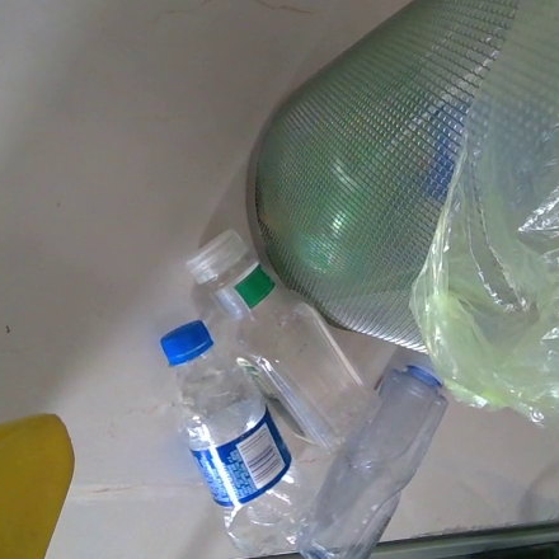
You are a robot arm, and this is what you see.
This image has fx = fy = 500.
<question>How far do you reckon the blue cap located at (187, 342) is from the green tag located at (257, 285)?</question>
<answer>They're about 5.7 centimeters apart.</answer>
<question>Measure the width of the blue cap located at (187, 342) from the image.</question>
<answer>Somewhere near 2.9 centimeters.</answer>
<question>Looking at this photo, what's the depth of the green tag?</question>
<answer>It's 33.2 centimeters away.</answer>
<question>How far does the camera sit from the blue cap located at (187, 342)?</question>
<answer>31.5 centimeters or so.</answer>
